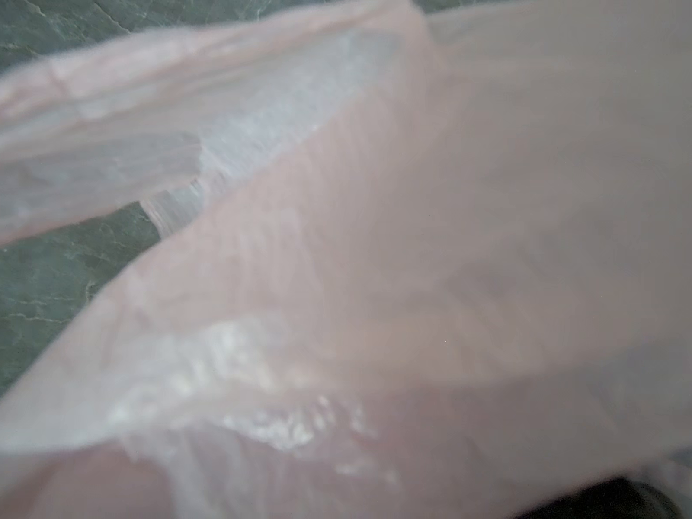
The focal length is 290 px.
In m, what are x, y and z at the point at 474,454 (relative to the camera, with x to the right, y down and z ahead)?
(0.033, 0.047, 0.075)

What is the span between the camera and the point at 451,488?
11.9cm

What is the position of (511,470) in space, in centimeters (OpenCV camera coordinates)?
(6.6, 7.8, 11.5)

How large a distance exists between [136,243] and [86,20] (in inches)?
5.26

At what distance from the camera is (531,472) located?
115 mm

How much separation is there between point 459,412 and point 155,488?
0.427ft

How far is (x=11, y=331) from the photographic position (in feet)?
0.459

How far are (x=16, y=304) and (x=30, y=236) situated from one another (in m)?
0.032

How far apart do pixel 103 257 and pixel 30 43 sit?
13.5 centimetres

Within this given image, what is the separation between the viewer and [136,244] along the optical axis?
0.468ft

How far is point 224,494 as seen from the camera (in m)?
0.082

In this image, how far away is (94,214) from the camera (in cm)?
14.7

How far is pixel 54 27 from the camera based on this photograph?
16.9 cm

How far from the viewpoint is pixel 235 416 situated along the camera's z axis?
0.402 feet

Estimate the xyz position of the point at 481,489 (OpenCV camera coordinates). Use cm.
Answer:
(3.3, 5.3, 7.2)

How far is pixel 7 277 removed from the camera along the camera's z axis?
14.5 cm
